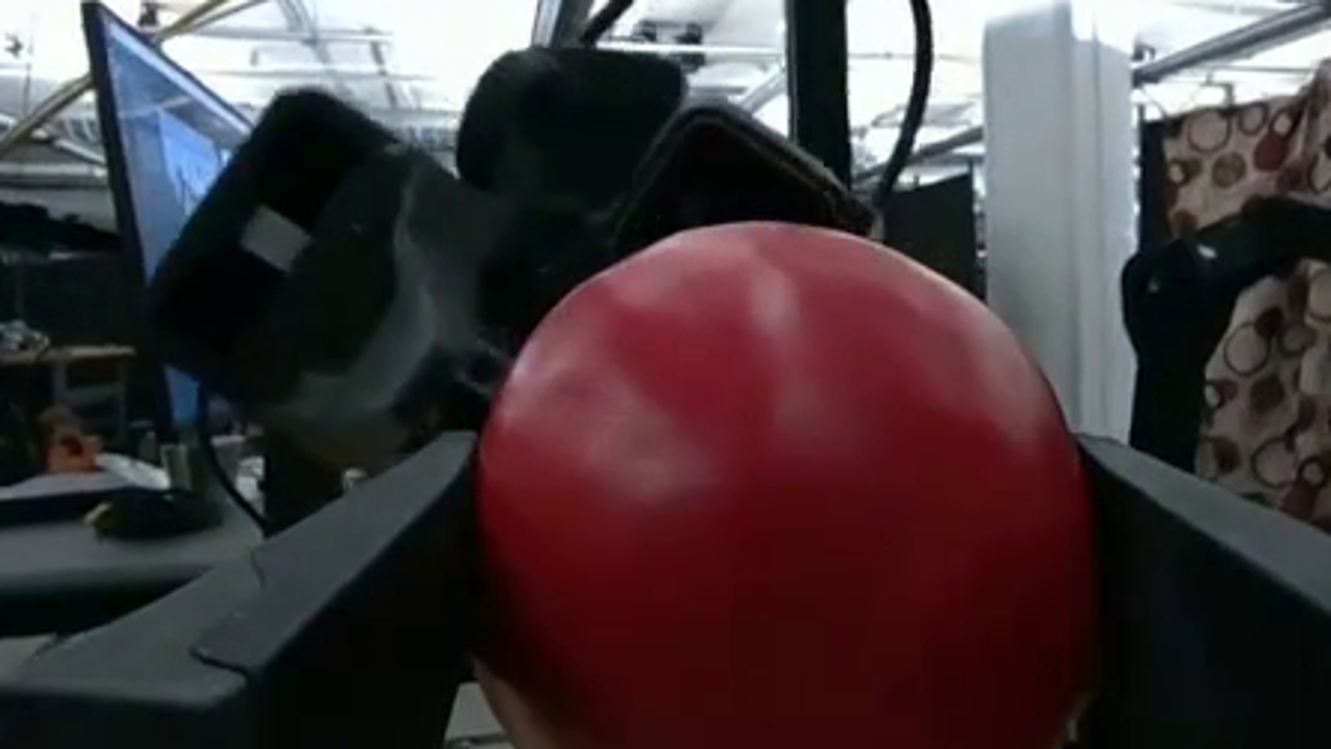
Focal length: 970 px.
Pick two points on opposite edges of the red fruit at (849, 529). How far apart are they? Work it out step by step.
Physical size: about 5.8 cm
Edges: (481, 529), (1087, 529)
Size in pixels = 1087 - 481 = 606 px
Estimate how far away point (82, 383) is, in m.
4.991
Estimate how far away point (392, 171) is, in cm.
18.1
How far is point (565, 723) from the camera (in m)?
0.088
